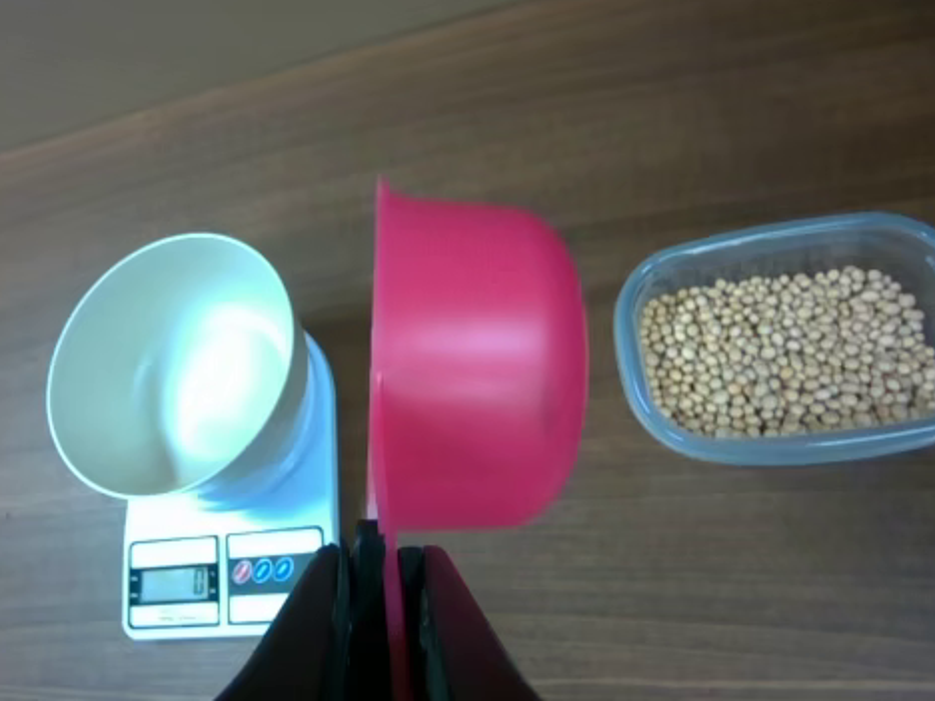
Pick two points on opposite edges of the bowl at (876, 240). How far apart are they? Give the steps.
Real span ~ 12.1 cm
Edge pixels: (792, 223), (829, 460)
Span in the image = sqrt((829 - 792)**2 + (460 - 223)**2) = 240 px
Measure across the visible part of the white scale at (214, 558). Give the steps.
Real span ~ 18.7 cm
Edge pixels: (127, 632), (335, 436)
Span in the image = sqrt((335 - 127)**2 + (632 - 436)**2) = 286 px
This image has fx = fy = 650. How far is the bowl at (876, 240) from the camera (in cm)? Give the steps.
Distance from the camera = focal length * real span / span in the image = 650 * 12.1 / 240 = 32.8 cm
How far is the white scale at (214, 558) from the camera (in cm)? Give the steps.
Distance from the camera = focal length * real span / span in the image = 650 * 18.7 / 286 = 42.5 cm
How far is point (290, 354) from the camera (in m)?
0.355
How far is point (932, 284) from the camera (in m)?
0.318
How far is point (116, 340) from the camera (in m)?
0.435
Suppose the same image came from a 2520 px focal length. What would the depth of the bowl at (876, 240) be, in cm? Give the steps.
Distance from the camera = focal length * real span / span in the image = 2520 * 12.1 / 240 = 127.0 cm
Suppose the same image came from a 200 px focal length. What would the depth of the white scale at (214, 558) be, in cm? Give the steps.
Distance from the camera = focal length * real span / span in the image = 200 * 18.7 / 286 = 13.1 cm
